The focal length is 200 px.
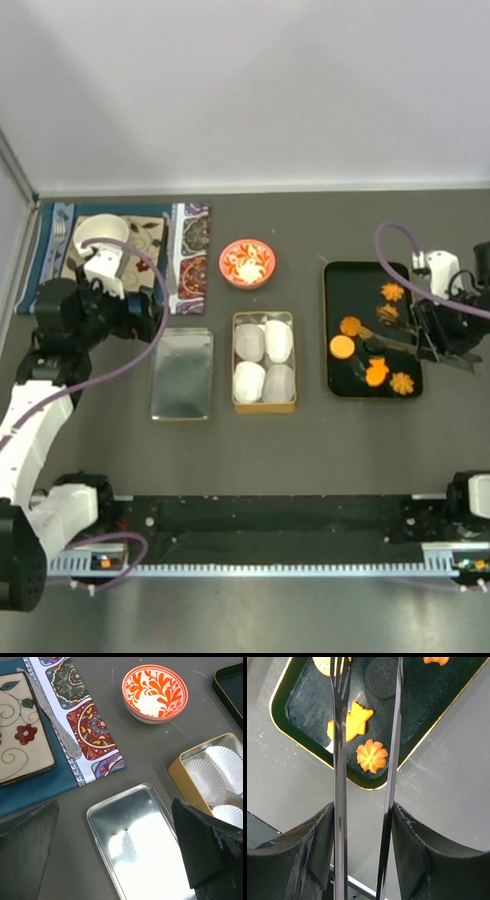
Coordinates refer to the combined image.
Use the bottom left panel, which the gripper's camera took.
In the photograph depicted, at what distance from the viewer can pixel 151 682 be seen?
1.224 ft

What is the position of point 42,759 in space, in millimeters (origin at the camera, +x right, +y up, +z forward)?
(-127, 31, 310)

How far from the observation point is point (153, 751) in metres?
0.36

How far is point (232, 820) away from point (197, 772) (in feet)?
0.31

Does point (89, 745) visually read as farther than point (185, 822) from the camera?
Yes

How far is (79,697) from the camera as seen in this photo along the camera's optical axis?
0.37 meters

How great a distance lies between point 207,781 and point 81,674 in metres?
0.32

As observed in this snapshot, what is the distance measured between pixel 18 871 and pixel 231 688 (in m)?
0.51

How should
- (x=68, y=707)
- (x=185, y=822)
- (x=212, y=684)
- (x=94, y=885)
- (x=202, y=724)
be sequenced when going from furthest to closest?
(x=212, y=684) > (x=202, y=724) > (x=68, y=707) > (x=94, y=885) > (x=185, y=822)

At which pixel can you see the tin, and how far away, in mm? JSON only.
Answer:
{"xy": [179, 770], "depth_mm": 314}

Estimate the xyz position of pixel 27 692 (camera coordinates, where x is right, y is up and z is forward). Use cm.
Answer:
(-17.0, 15.5, 34.7)

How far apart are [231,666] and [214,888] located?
19.18 inches

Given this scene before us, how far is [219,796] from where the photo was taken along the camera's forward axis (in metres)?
0.32

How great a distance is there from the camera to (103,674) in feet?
1.34

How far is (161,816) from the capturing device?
1.058 ft

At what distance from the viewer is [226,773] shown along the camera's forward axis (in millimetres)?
322

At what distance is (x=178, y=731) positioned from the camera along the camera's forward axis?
0.38 metres

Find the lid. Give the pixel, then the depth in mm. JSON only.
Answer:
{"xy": [140, 839], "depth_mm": 305}

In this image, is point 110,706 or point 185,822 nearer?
point 185,822
